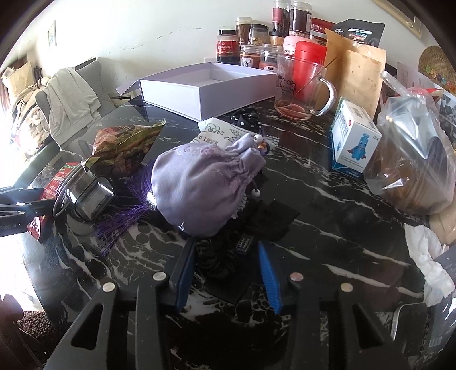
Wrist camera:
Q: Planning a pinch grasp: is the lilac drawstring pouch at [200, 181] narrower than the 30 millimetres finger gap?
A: No
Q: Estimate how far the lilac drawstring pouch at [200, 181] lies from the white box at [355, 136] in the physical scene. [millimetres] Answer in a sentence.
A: Between the white box at [355, 136] and the lilac drawstring pouch at [200, 181], the distance is 177 millimetres.
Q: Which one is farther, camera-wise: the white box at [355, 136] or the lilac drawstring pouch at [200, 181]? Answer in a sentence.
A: Depth comparison of the white box at [355, 136] and the lilac drawstring pouch at [200, 181]: the farther is the white box.
